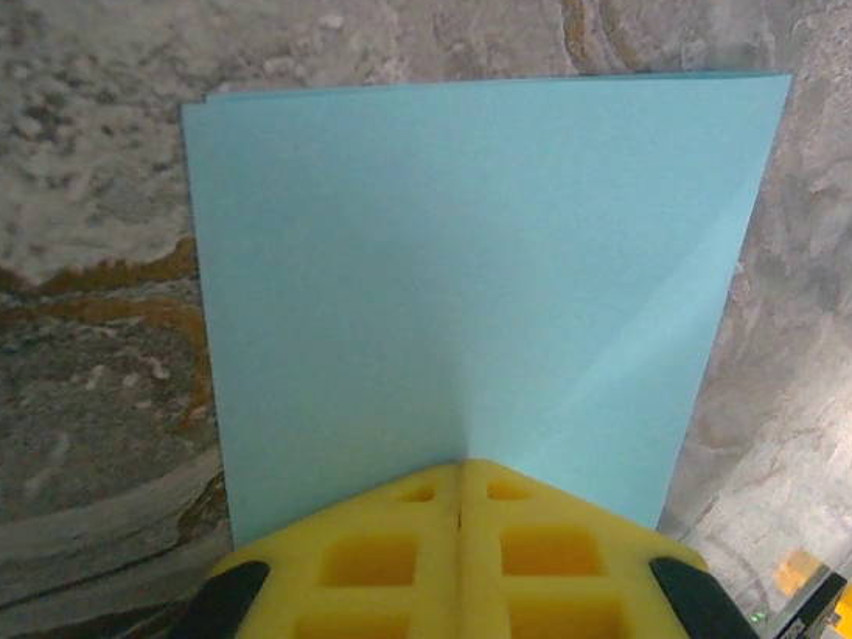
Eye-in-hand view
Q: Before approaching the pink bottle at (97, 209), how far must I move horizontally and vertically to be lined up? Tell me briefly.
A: This image doesn't seem to have a pink bottle in it.
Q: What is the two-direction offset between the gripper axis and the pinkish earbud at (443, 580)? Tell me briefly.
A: I can't see the pinkish earbud here.
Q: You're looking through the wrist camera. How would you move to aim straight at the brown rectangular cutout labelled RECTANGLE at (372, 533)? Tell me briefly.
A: I don't see the brown rectangular cutout labelled RECTANGLE anywhere in the frame.
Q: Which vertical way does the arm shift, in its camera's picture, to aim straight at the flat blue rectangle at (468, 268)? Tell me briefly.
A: Shift up.
